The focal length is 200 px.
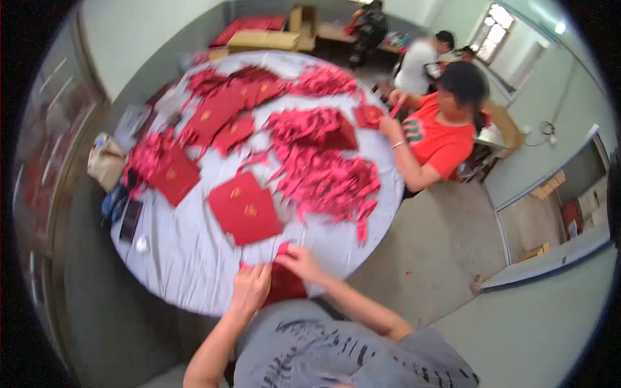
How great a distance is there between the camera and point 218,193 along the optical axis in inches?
21.25

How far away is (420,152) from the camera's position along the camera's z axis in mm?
716

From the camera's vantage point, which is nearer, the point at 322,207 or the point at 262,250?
the point at 262,250

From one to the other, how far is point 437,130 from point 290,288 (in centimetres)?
82.8

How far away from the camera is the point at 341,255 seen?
1.809 feet

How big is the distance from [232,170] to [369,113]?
0.620m

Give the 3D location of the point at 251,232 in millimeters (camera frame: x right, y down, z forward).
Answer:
(-185, 97, 514)

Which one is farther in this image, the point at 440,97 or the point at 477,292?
the point at 477,292

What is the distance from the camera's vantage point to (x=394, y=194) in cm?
66.6

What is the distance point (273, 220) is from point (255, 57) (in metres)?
1.039

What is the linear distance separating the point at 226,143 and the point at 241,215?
0.987 feet

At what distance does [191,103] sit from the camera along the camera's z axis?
2.341 feet

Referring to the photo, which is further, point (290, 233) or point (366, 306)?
point (290, 233)

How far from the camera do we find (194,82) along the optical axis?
0.764 m

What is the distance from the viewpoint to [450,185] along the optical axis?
190.7 centimetres

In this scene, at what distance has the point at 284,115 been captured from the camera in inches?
27.09

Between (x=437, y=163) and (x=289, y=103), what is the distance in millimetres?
680

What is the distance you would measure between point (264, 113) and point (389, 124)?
1.648ft

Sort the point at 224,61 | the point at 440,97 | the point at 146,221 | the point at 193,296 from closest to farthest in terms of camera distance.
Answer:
the point at 193,296
the point at 146,221
the point at 440,97
the point at 224,61

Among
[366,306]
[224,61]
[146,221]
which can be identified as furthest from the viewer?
[224,61]

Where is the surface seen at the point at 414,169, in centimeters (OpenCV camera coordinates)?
(36.0, -10.4, 69.1)

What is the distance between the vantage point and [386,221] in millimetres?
615

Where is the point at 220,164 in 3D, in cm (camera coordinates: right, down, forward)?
(-33.2, -10.8, 60.8)
